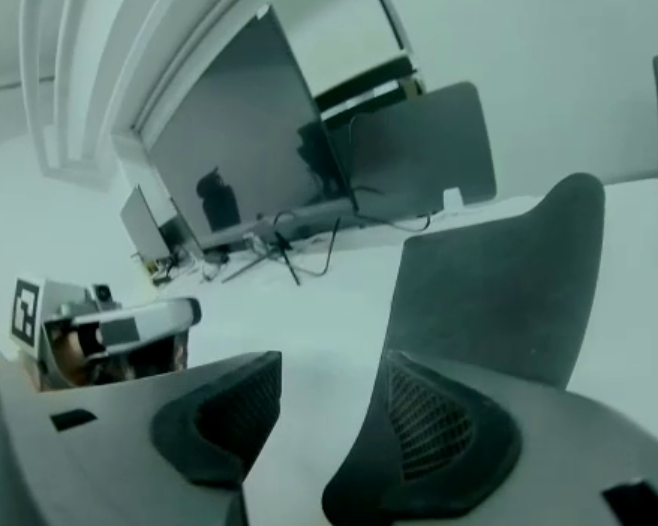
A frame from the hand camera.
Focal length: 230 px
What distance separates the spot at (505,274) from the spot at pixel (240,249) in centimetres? ~83.9cm
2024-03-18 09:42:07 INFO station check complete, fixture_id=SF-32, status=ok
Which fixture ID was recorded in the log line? The recorded fixture ID is SF-32.
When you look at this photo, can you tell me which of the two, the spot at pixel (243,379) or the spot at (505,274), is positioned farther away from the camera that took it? the spot at (505,274)
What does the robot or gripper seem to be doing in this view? The gripper seems to be moving around a room with its jaws open and holding nothing, though the exact task isn't clear.
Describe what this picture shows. A tilted, greenish wide-angle view past two gripper fingers shows a large dark screen on a white surface, a dark chair-like shape, and some cables and equipment.
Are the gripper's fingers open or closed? Open
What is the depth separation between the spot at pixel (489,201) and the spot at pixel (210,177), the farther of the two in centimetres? ~9.6cm
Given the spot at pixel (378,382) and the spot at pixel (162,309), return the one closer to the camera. the spot at pixel (162,309)
